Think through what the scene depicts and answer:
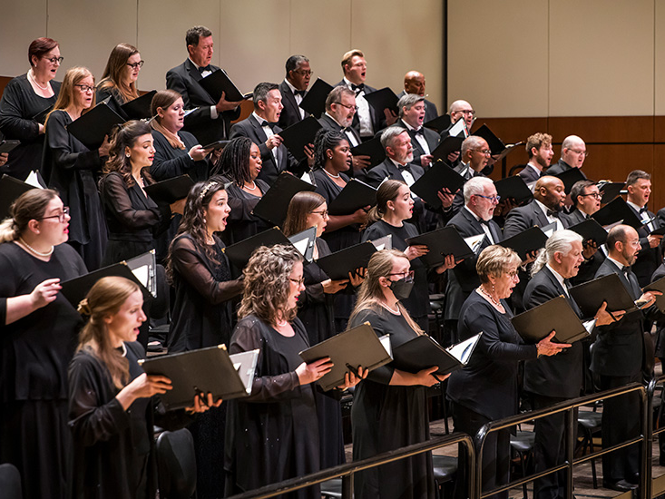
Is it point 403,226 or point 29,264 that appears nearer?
point 29,264

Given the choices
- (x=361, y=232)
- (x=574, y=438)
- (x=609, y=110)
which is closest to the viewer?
(x=574, y=438)

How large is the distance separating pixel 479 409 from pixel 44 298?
10.1ft

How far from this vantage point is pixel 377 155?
37.0ft

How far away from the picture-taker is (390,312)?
24.2ft

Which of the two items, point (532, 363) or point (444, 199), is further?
point (444, 199)

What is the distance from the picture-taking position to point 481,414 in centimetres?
811

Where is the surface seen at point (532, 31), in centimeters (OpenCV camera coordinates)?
(224, -244, 2090)

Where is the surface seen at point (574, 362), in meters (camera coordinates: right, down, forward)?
(1.17, 0.54, 9.00)

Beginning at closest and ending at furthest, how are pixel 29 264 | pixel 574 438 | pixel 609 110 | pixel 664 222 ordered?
pixel 29 264 → pixel 574 438 → pixel 664 222 → pixel 609 110

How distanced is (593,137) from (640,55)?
45.0 inches

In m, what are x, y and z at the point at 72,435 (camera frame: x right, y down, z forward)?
(-0.72, 0.51, 5.17)

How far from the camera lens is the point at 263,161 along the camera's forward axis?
10716 mm

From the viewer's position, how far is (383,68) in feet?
65.4

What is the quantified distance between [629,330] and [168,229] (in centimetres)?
254

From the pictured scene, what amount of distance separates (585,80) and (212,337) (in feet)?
44.7

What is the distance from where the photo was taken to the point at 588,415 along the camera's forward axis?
10867mm

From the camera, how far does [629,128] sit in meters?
20.2

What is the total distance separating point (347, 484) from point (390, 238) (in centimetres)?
272

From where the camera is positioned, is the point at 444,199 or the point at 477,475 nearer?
the point at 477,475

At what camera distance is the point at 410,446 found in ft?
21.1

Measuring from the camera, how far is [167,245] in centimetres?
991

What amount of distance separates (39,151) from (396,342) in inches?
119
